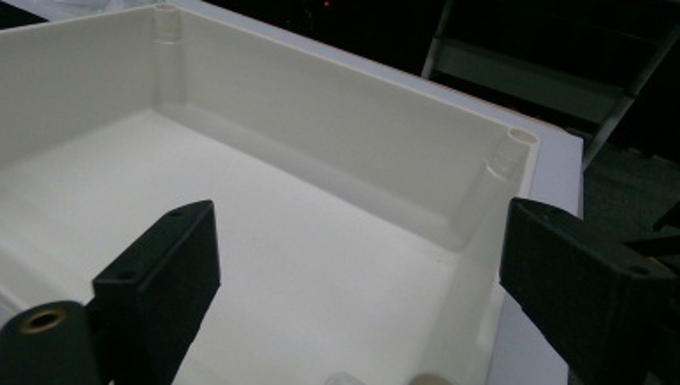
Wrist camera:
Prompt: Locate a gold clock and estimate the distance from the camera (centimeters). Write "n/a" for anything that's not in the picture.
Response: n/a

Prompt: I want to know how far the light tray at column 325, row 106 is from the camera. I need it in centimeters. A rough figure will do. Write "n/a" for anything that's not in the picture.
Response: 28

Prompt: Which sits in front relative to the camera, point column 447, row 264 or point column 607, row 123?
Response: point column 447, row 264

